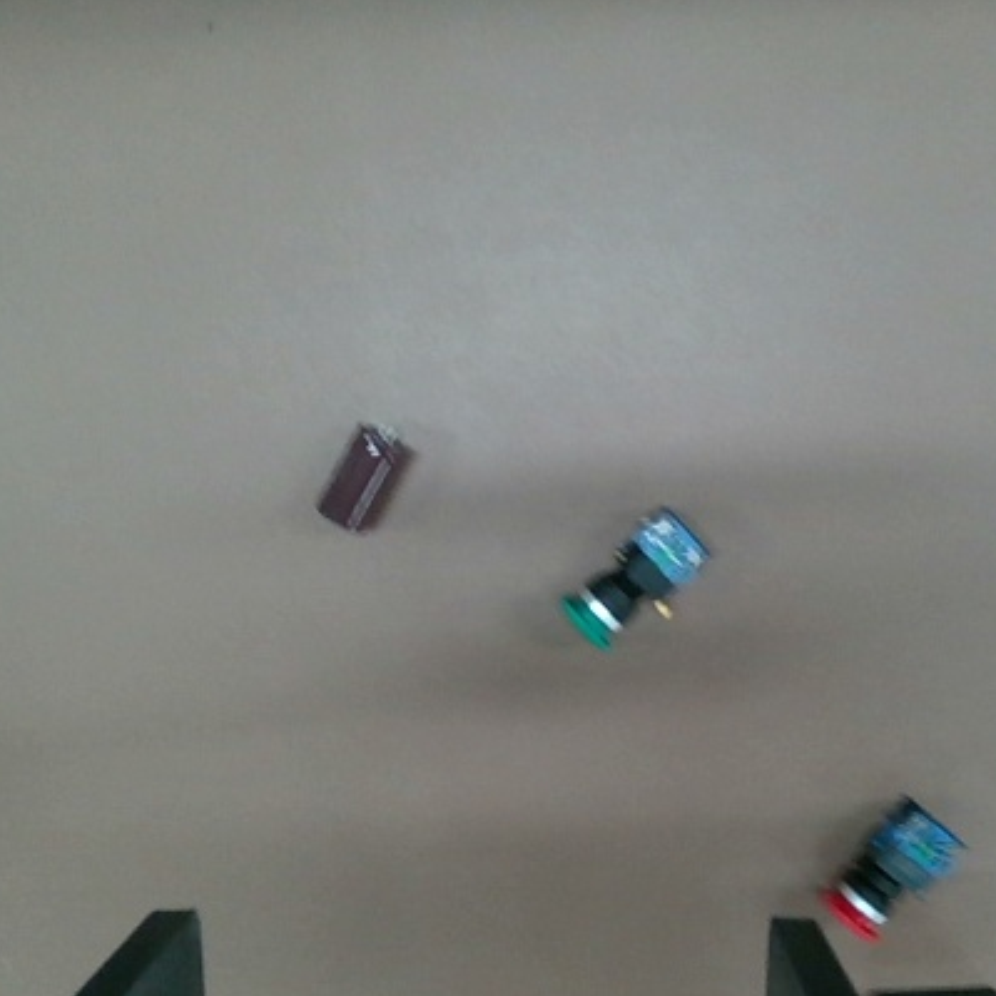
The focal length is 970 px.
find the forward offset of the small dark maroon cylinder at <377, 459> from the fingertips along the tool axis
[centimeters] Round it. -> about 34cm
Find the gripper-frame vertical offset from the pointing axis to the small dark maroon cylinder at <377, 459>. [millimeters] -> 86mm up
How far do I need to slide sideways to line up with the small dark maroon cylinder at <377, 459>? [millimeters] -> 78mm to the left
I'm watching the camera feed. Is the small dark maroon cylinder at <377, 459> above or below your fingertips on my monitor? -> above
